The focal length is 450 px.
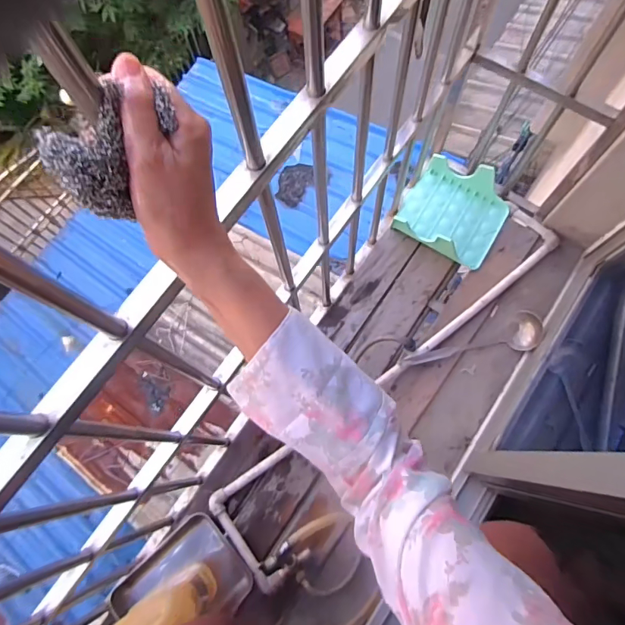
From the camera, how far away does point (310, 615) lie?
3.038ft

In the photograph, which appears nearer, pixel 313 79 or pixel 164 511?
pixel 313 79

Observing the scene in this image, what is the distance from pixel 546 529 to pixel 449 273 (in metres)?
0.930

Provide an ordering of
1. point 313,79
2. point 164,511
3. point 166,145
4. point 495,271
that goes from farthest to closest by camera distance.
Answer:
point 495,271, point 164,511, point 313,79, point 166,145

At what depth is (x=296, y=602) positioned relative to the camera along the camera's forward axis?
3.141 ft

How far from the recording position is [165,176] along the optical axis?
0.877 feet

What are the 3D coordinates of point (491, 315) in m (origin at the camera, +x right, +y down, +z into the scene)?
(0.436, 0.007, 1.094)

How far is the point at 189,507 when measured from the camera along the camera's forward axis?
1024 mm

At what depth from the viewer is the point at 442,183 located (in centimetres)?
120.5

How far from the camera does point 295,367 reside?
1.047 ft

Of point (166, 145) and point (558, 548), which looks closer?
point (166, 145)

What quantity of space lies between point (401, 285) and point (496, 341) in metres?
0.264

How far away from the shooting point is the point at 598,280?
1.019 metres

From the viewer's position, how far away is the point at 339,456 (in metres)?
0.334

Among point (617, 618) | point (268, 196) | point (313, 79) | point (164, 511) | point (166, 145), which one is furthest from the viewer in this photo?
point (617, 618)

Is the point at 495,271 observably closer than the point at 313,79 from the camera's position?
No

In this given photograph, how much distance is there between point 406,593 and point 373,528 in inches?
1.96

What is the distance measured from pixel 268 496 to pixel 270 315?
0.815 meters

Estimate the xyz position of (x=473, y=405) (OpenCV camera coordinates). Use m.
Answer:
(0.373, 0.216, 1.041)

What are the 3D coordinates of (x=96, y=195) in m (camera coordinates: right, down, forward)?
(-0.128, -0.070, 0.269)

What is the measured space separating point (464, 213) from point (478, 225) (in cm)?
4.7

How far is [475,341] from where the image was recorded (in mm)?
1084

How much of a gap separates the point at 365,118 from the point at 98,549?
29.48 inches
